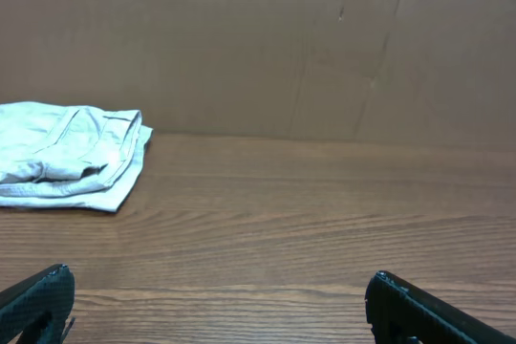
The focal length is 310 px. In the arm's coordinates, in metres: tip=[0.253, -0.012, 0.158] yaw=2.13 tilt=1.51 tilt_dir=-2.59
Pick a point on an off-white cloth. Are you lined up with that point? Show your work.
Off-white cloth: pixel (44, 156)
Spot straight below the gripper: below the picture
Gap right in the picture ≈ -0.225 m
Gap up in the picture ≈ 0.300 m
Picture right, in the arm's axes = (cos(yaw), sin(yaw)) = (cos(2.13), sin(2.13)) = (-0.531, 0.848)
Picture up, in the arm's axes = (-sin(yaw), cos(yaw)) = (-0.848, -0.531)
Move = gap right * picture right + gap up * picture up = -0.225 * (-0.531, 0.848) + 0.300 * (-0.848, -0.531) = (-0.135, -0.350) m
Target = tip + move = (0.253, -0.012) + (-0.135, -0.350) = (0.118, -0.362) m
Length of the move = sqrt((-0.135)^2 + (-0.350)^2) = 0.375 m
Lined up (within 0.02 m)? 0.375 >= 0.02, so no
